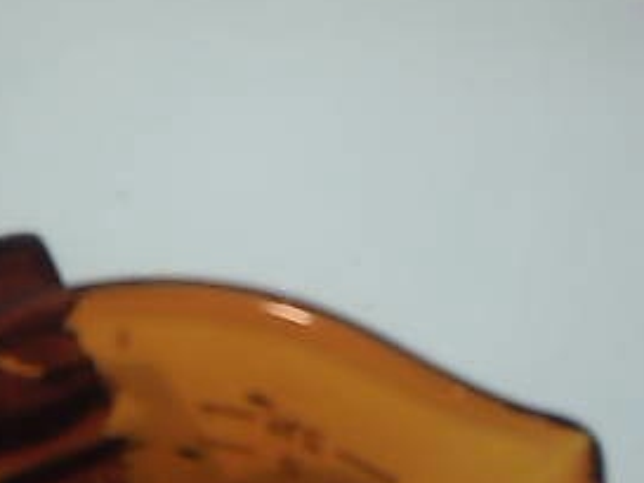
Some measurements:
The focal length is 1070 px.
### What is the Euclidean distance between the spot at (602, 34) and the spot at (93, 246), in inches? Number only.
3.7

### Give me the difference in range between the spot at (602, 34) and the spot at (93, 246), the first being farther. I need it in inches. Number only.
1.2

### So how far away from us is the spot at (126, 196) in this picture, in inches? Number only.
6.3

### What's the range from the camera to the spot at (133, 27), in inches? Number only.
7.1

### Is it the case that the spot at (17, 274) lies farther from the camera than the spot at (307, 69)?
No.

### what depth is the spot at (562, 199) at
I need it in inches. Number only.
6.5

